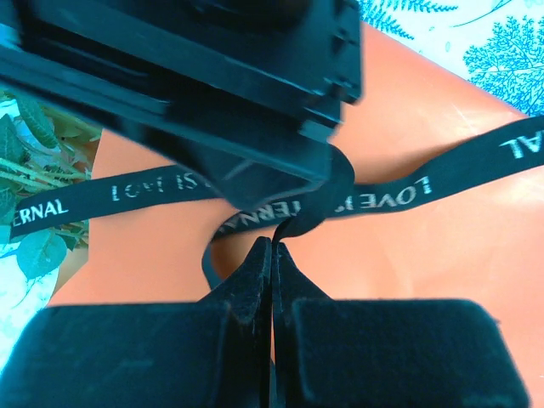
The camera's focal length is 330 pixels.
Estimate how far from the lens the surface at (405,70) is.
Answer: 175 mm
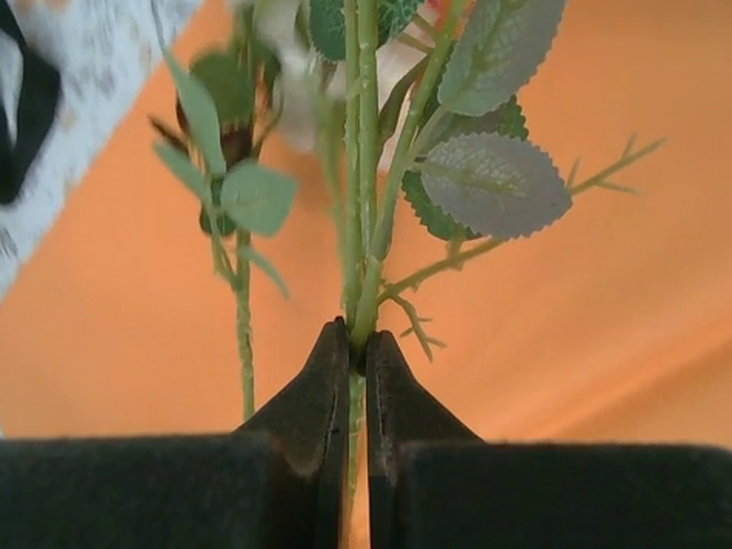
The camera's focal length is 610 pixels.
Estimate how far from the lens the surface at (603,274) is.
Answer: 224 mm
